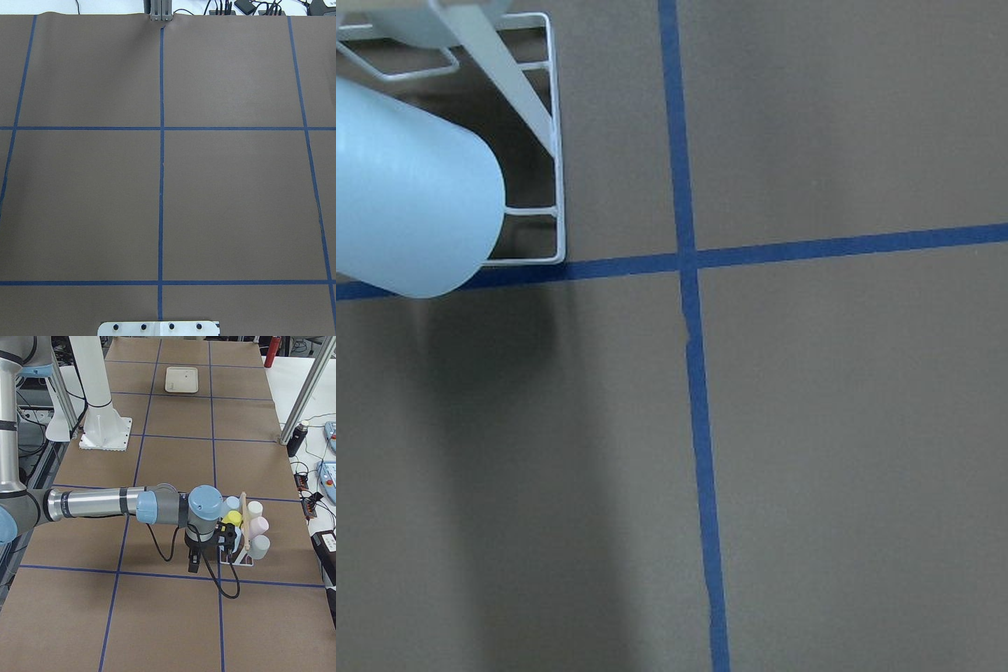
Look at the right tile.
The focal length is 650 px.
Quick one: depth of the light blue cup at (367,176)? 8.1 in.
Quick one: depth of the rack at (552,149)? 13.4 in.
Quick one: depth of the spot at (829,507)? 14.0 in.
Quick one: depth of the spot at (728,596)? 14.0 in.
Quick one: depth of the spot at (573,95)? 13.8 in.
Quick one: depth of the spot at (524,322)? 14.0 in.
